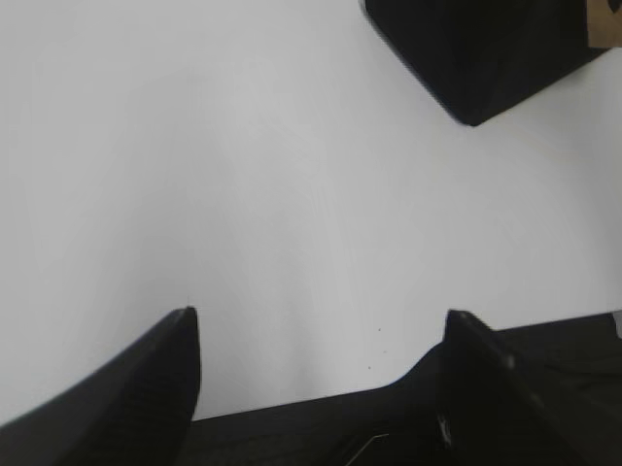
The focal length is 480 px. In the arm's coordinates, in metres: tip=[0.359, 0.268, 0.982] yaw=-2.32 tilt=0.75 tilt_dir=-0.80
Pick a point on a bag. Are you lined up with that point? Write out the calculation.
Bag: at (477, 59)
Spot straight below the gripper: (299, 383)
Error right in the image ~ 0.125 m
Error up in the image ~ 0.221 m
Image right, in the arm's axes = (cos(yaw), sin(yaw)) = (cos(-2.32), sin(-2.32)) = (-0.681, -0.732)
Image up, in the arm's axes = (-sin(yaw), cos(yaw)) = (0.732, -0.681)
Move = error right * image right + error up * image up = 0.125 * (-0.681, -0.732) + 0.221 * (0.732, -0.681) = (0.077, -0.242) m
Goal = tip + move = (0.359, 0.268) + (0.077, -0.242) = (0.436, 0.026) m
Length of the move = sqrt(0.077**2 + (-0.242)**2) = 0.254 m
Lined up (within 0.02 m)? 0.254 >= 0.02, so no
